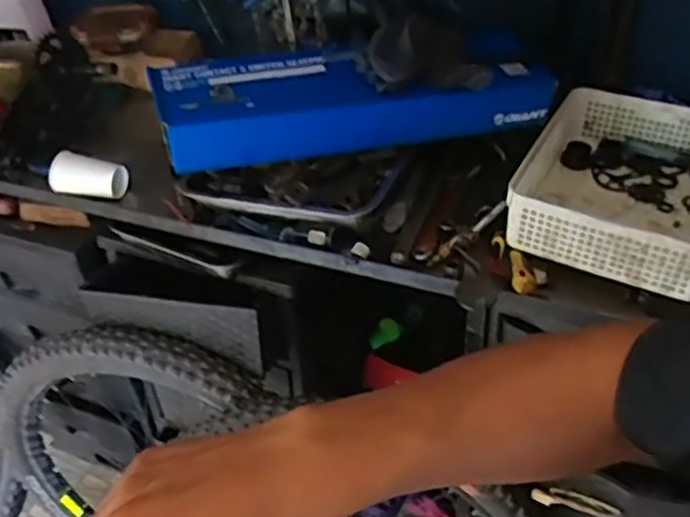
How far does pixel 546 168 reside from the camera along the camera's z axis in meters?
0.985

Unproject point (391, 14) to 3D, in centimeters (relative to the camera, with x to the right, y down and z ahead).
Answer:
(7.1, -36.9, 106.3)

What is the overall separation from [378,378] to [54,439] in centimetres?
81.7

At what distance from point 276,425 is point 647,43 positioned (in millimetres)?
922

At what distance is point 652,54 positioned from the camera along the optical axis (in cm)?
104.1

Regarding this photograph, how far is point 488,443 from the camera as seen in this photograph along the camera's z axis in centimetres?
36.8

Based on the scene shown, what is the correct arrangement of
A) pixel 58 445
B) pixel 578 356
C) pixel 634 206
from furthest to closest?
1. pixel 58 445
2. pixel 634 206
3. pixel 578 356

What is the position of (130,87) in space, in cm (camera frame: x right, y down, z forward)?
(-38.5, -30.6, 126.3)

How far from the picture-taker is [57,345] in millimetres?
1102

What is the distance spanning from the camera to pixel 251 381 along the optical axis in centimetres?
106.7

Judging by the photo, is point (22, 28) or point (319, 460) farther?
point (22, 28)

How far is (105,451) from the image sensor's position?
157.8 centimetres

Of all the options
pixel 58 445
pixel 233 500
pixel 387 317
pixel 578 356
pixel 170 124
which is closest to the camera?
pixel 233 500

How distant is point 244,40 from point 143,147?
0.907 feet

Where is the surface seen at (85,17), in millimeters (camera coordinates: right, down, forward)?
(-473, -439, 1281)

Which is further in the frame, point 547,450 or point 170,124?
point 170,124

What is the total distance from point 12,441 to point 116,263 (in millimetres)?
427

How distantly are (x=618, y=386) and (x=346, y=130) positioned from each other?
1.912 ft

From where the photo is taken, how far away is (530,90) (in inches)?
37.43

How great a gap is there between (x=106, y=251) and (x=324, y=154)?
0.470 meters

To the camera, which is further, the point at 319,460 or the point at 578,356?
the point at 578,356

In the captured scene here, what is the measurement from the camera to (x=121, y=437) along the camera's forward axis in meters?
1.475

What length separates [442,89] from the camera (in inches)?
35.35
